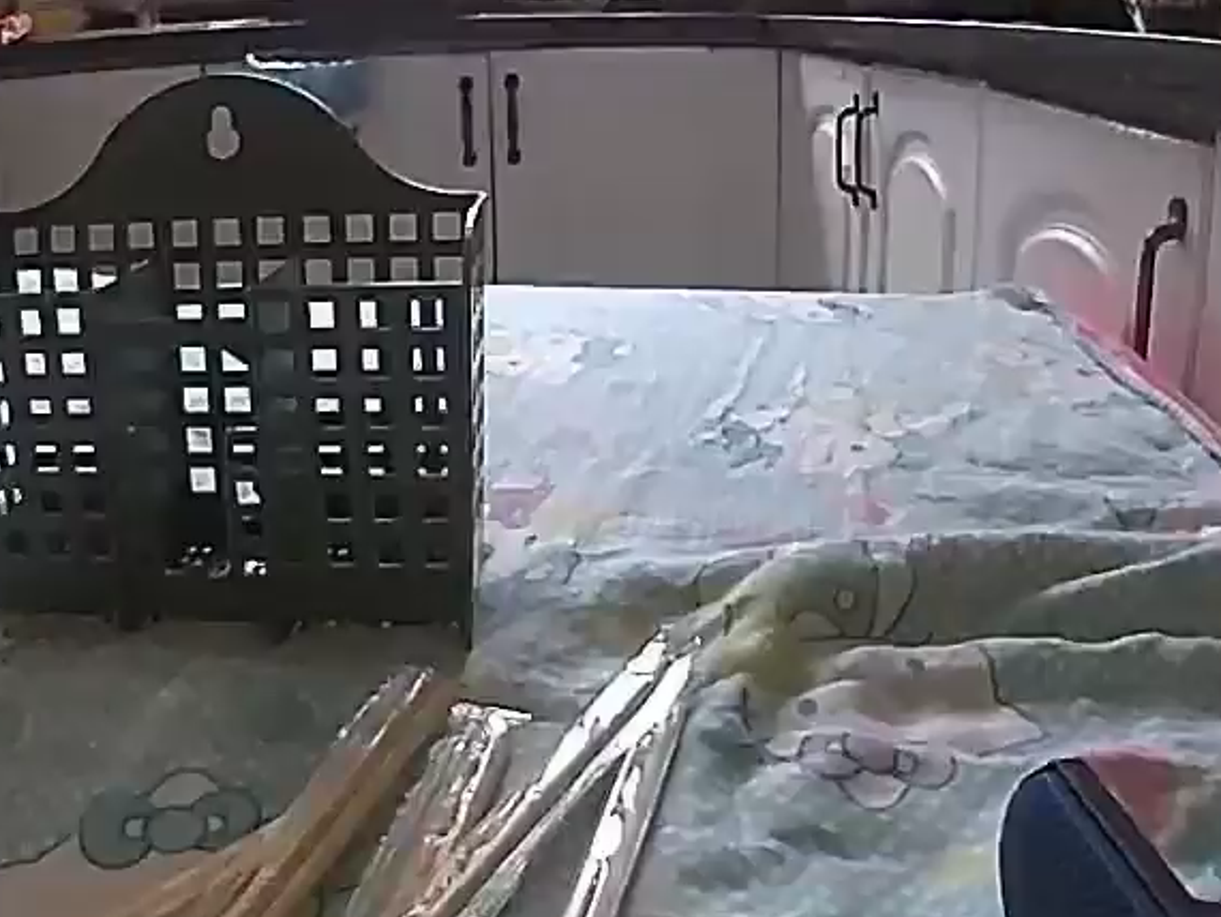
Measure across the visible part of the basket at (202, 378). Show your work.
Real size ≈ 17.6 cm
Edge pixels: (179, 616), (198, 79)
Size in the image = √((198 − 179)² + (616 − 79)²) = 537 px
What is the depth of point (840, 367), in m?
0.652
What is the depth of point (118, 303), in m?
0.375
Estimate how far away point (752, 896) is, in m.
0.265
